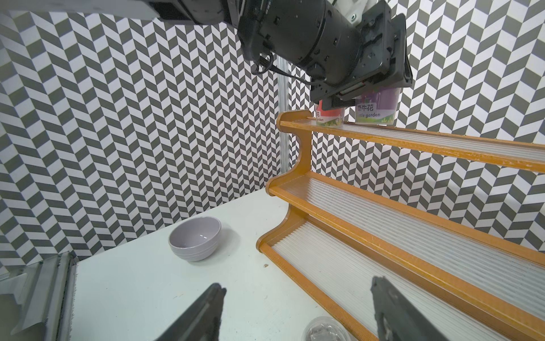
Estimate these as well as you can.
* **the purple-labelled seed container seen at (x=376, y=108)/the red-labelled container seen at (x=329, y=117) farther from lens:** The red-labelled container
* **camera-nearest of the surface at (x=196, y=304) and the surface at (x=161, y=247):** The surface at (x=196, y=304)
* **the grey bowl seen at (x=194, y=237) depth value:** 50.7 cm
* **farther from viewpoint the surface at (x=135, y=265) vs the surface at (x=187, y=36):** The surface at (x=187, y=36)
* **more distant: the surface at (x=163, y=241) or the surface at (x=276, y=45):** The surface at (x=163, y=241)
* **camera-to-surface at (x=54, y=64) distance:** 41.4 cm
